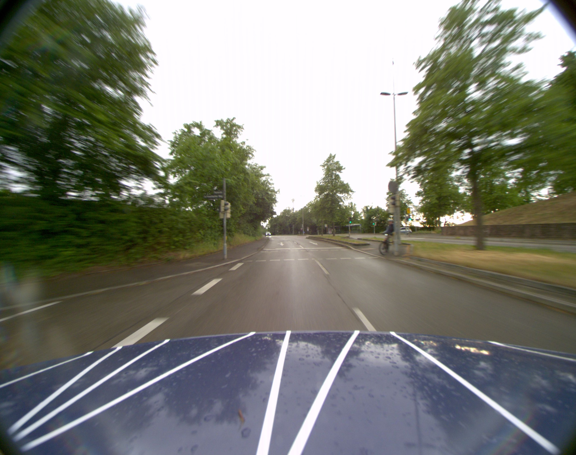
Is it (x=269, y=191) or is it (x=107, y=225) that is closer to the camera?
(x=107, y=225)

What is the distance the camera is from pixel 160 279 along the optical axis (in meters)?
6.90

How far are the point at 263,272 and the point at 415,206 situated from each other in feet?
188

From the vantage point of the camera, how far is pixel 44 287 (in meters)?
5.83

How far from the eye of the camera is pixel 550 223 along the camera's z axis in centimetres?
1652

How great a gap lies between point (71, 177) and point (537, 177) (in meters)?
15.7

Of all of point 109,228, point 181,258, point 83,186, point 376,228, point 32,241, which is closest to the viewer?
point 32,241

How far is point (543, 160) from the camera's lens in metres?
5.68

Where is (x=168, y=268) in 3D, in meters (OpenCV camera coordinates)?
(-5.19, 1.66, 8.69)

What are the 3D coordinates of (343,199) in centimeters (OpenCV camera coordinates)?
(772, -428, 2892)

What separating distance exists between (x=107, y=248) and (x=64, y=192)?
91.5 inches

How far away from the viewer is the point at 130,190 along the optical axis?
26.4 feet

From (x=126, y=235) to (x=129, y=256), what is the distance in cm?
81

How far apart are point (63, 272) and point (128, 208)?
2.78m

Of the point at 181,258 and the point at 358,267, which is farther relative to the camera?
the point at 181,258

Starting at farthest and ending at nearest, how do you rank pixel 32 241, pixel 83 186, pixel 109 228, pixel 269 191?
pixel 269 191 > pixel 109 228 > pixel 83 186 > pixel 32 241

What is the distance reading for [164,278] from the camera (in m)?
7.09

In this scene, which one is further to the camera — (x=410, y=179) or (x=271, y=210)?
(x=271, y=210)

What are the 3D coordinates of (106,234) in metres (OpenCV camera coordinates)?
(-6.64, 0.16, 7.35)

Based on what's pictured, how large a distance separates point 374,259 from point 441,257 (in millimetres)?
2789

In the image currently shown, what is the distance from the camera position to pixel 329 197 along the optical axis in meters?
26.6

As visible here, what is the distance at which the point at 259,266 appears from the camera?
9324mm

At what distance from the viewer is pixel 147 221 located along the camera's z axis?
27.9 ft
